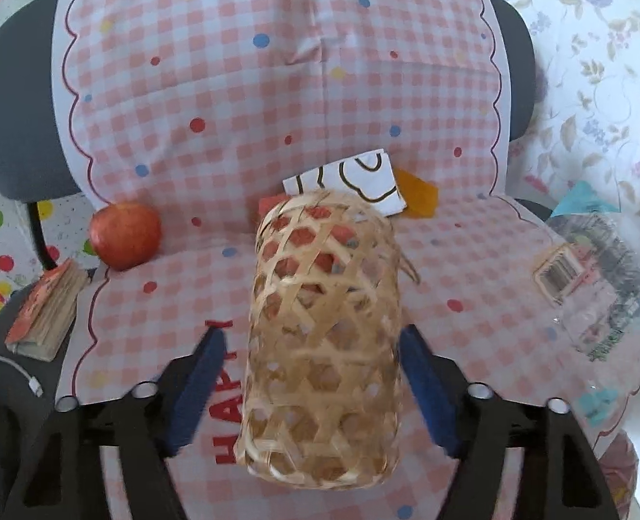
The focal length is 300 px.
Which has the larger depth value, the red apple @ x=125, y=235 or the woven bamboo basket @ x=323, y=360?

red apple

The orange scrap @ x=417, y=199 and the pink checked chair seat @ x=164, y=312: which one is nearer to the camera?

pink checked chair seat

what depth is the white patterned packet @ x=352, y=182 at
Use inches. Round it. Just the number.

12

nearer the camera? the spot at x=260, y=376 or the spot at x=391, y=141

spot at x=260, y=376

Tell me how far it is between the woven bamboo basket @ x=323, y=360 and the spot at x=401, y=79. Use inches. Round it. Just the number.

12

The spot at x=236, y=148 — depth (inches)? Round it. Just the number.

11

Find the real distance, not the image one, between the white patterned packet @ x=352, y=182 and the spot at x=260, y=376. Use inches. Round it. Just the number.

10

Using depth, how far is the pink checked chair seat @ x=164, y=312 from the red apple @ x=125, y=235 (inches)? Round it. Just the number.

4

